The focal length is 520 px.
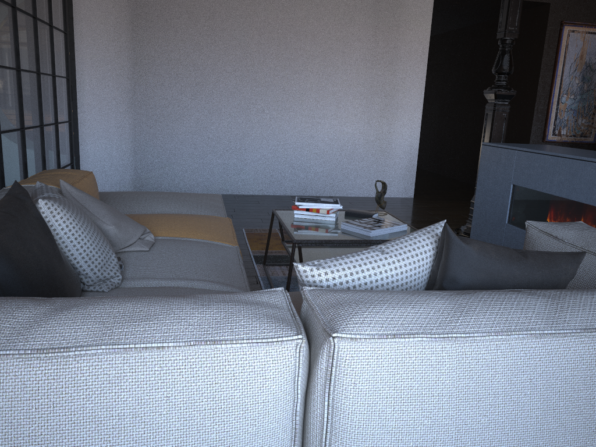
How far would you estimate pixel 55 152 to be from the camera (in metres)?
4.16

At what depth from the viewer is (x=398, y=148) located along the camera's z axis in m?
6.32

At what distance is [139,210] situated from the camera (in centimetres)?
321

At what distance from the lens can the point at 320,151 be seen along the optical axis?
242 inches

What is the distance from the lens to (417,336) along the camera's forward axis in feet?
3.26

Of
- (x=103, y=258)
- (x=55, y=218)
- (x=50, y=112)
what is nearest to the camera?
(x=55, y=218)

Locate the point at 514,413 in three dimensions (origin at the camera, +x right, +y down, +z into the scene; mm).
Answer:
(431, 372, 1030)

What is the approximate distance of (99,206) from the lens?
216 centimetres

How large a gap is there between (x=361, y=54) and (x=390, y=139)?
41.5 inches

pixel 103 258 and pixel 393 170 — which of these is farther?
pixel 393 170

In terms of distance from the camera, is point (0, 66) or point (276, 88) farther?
point (276, 88)

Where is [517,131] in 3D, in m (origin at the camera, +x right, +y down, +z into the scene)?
(2.93, -1.27, 6.89)

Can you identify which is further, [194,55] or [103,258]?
[194,55]

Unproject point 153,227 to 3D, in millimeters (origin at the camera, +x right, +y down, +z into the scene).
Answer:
(-732, 5, 2623)

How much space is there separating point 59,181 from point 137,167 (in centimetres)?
340

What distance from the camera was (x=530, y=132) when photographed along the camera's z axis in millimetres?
6612

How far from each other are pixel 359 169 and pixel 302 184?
0.73 m

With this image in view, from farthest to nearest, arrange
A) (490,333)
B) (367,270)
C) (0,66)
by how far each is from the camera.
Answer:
(0,66) > (367,270) > (490,333)

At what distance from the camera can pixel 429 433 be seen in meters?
1.00

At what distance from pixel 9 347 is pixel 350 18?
5714 mm

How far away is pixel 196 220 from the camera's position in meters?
2.86

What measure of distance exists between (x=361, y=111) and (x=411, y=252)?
5024mm

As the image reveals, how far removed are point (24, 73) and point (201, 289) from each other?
248 cm
